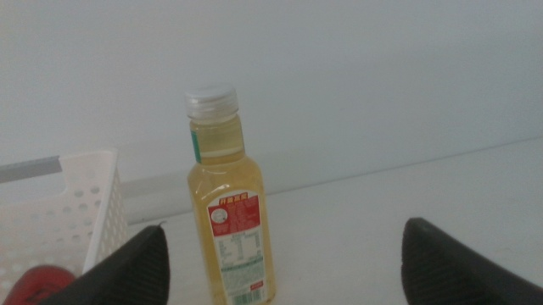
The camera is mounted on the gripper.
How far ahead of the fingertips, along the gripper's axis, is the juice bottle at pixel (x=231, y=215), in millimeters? ~165 millimeters.
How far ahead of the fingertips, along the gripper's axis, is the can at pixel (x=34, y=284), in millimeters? ~157 millimeters.
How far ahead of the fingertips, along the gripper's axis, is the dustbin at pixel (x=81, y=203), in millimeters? ~240 millimeters.
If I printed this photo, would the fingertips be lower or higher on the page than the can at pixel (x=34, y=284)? Higher.
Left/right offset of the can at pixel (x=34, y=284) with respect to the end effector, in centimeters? 20.0 centimeters left.
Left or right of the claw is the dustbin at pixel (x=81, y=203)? Left.
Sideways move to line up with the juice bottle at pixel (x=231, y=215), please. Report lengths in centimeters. 3.6 centimeters left.
